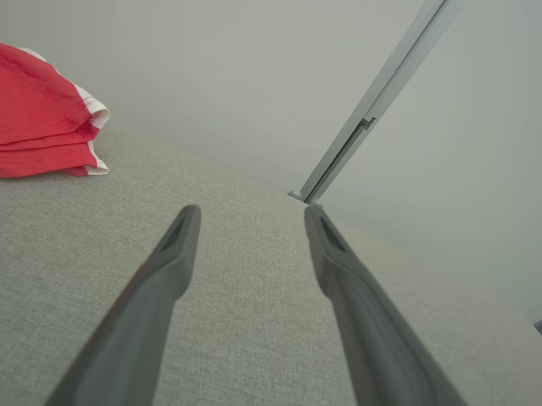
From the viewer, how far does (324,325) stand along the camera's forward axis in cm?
26.7

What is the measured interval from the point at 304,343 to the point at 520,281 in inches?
41.90

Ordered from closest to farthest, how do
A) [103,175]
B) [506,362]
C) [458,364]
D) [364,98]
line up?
[103,175] → [458,364] → [506,362] → [364,98]

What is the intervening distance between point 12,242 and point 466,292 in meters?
0.625

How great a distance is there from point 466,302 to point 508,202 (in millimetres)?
488

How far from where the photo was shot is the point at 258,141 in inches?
27.73

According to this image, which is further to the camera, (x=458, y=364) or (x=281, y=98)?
(x=281, y=98)

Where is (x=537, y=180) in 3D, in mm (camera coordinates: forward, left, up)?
(721, -706, 60)

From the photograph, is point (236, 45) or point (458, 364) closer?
point (458, 364)

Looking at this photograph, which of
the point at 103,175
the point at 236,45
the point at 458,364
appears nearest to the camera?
the point at 103,175

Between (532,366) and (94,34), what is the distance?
101.7cm

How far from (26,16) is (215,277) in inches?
30.58

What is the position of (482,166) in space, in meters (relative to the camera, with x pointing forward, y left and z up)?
(0.712, -0.546, 0.096)

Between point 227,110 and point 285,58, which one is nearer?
point 285,58

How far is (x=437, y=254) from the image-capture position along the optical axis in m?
0.877

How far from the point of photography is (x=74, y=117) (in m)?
0.264

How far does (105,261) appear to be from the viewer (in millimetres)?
214

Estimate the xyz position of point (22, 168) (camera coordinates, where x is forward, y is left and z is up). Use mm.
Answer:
(230, 221, 30)

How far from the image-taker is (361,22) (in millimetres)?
556

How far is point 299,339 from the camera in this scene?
0.797 feet

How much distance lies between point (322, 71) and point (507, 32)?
38.7 cm

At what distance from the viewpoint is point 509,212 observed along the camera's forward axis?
781 mm

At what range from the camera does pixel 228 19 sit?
1.843 ft
